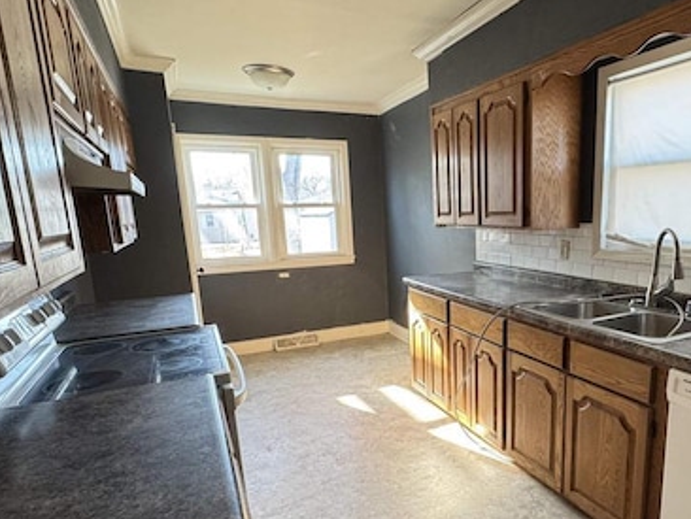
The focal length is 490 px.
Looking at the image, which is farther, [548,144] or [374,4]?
[374,4]

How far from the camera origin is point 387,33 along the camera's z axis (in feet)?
11.7

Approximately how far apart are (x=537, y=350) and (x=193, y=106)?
14.0 feet

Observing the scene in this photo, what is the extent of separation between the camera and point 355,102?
5.52 meters

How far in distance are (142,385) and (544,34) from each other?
2573 mm

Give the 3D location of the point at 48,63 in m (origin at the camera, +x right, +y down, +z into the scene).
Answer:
(-0.76, -0.51, 1.58)

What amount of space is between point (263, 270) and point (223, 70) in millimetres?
1922

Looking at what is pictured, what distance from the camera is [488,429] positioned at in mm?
2673

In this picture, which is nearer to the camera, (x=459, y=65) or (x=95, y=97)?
(x=95, y=97)

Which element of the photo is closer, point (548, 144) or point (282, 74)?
point (548, 144)

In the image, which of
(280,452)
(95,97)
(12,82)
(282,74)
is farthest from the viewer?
(282,74)

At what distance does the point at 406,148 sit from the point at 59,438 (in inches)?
170

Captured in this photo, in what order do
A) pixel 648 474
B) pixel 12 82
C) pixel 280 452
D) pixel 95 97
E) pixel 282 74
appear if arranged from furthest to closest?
pixel 282 74, pixel 280 452, pixel 95 97, pixel 648 474, pixel 12 82

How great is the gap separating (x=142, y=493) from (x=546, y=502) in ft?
6.39

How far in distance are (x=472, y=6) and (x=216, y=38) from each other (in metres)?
1.76

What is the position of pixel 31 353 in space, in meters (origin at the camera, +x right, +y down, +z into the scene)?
(-1.02, 0.34, 1.87)

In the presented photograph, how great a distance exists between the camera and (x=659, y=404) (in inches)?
59.7

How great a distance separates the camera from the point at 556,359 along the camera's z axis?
2.05m

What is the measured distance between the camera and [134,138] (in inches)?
163

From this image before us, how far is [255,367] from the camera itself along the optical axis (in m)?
4.91

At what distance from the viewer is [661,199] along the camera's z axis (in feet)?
7.25

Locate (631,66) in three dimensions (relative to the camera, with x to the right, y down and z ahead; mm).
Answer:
(1437, -955, 2322)

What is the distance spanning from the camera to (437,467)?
262cm
